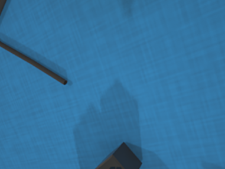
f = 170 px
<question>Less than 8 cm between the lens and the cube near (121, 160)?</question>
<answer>no</answer>
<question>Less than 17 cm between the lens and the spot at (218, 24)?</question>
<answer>yes</answer>
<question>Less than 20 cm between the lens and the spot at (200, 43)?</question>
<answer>yes</answer>
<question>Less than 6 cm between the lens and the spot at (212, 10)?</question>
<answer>no</answer>
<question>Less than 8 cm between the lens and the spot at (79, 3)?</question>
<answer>no</answer>
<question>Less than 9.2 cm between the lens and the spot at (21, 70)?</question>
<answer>no</answer>
